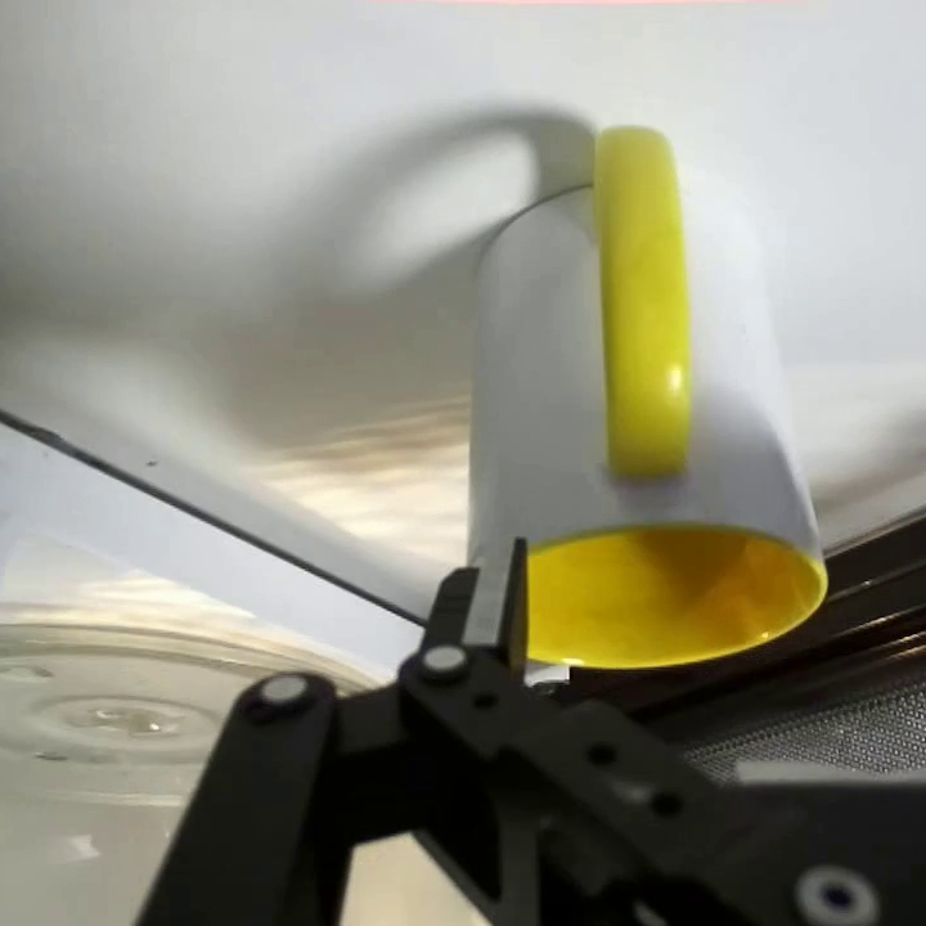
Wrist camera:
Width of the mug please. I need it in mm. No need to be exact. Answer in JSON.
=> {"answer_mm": 72}
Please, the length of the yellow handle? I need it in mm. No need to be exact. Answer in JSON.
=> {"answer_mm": 72}
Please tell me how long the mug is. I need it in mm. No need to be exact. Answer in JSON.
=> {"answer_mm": 122}
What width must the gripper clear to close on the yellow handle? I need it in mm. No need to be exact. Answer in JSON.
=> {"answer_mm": 15}
